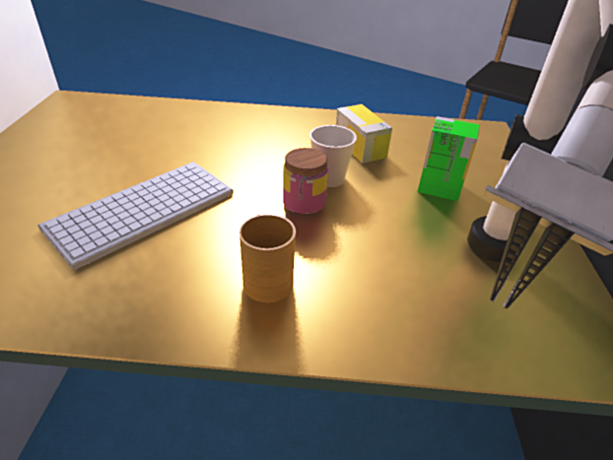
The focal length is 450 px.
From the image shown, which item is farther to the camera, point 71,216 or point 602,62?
point 71,216

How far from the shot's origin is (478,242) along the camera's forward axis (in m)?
0.722

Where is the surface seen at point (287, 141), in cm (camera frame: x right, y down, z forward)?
(-4.4, -20.1, 100.6)

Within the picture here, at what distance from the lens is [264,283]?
612mm

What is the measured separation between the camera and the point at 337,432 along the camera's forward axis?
1.218 meters

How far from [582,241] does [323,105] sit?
254.5 centimetres

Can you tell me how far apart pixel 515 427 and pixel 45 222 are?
127.2 centimetres

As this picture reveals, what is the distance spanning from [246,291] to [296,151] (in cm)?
27.4

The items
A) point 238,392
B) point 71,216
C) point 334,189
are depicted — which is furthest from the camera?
point 238,392

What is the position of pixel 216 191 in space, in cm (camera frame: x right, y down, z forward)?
(-16.5, -7.0, 81.5)

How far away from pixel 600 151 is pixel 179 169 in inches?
27.12

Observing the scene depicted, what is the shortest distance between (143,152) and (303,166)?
1.314 ft

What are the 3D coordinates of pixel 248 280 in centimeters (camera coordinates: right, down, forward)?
(-8.0, 7.0, 62.2)

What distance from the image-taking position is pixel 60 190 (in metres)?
0.827

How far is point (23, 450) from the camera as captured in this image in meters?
1.151

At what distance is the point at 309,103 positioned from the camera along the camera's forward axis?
9.390ft

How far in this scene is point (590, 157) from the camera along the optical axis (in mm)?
427

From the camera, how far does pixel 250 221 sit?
2.047 feet

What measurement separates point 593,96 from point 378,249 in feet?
1.230

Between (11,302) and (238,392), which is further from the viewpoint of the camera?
(238,392)

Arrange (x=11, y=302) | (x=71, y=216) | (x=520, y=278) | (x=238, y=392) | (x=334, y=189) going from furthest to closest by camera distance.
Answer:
1. (x=238, y=392)
2. (x=334, y=189)
3. (x=71, y=216)
4. (x=11, y=302)
5. (x=520, y=278)

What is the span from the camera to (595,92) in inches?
17.56
